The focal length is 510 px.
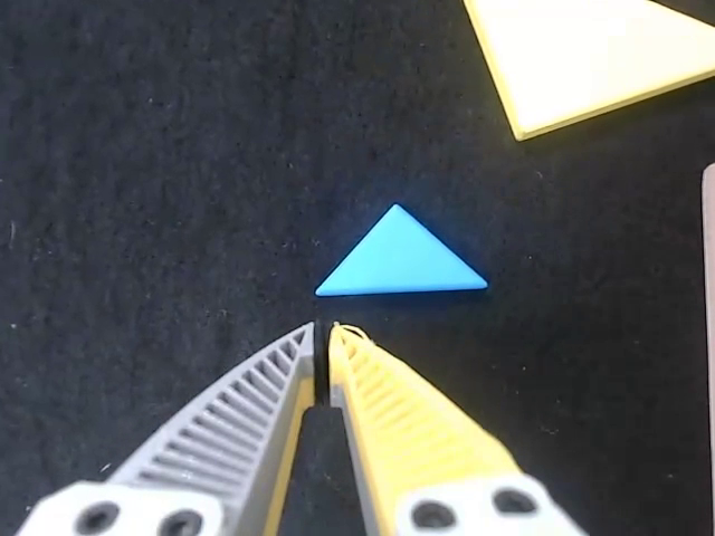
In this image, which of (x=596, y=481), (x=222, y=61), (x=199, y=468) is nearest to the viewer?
(x=199, y=468)

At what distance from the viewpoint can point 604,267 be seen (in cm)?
14.6

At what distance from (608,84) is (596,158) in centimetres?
2.2

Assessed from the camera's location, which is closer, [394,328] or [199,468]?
[199,468]

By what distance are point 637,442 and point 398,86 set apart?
0.12m

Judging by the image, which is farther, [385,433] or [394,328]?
[394,328]

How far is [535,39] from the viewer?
0.15m

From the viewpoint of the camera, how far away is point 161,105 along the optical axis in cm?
16.4

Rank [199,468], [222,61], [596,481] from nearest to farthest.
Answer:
[199,468]
[596,481]
[222,61]

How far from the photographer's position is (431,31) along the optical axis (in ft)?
0.52

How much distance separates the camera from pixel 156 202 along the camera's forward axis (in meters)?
0.16

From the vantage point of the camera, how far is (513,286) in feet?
0.49

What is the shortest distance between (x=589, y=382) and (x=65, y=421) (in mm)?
157

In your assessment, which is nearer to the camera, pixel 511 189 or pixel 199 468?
pixel 199 468

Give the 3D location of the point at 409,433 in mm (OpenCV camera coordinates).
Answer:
(12, 32, 94)

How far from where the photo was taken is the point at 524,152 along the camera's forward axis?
0.497 ft

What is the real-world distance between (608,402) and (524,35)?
110 mm

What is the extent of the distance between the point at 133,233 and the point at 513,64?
0.13 metres

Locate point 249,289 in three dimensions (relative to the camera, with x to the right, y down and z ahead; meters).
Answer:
(-0.029, 0.009, 0.156)

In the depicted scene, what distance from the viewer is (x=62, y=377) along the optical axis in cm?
15.9

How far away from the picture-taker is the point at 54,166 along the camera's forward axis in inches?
6.52

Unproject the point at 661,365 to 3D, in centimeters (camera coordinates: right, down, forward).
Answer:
(8.8, 2.9, 14.2)

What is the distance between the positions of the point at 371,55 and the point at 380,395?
0.11 meters
